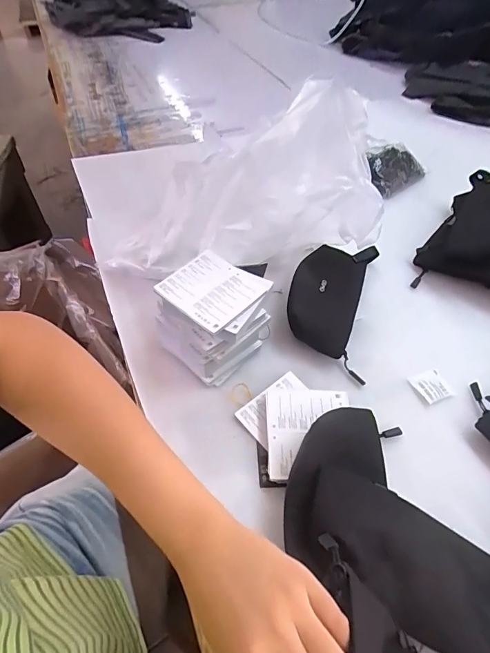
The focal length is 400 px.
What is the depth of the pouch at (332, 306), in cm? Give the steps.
Endpoints: (374, 245), (359, 383)
Real size ≈ 19.6 cm
Apparent size = √((374 − 359)² + (383 − 245)²) = 139 px
Depth = focal length × real size ÷ apparent size = 400 × 19.6 ÷ 139 = 56.4 cm
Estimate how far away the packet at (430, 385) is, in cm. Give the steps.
Endpoints: (408, 378), (452, 396)
Real size ≈ 5.7 cm
Apparent size = √((452 − 408)² + (396 − 378)²) = 48 px
Depth = focal length × real size ÷ apparent size = 400 × 5.7 ÷ 48 = 47.5 cm
